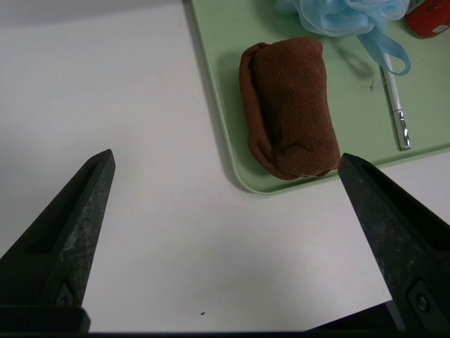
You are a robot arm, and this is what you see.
[request] is the brown towel thinner than 0.05 m across
[reply] no
[request] What is the depth value of the brown towel?
[reply] around 0.269 m
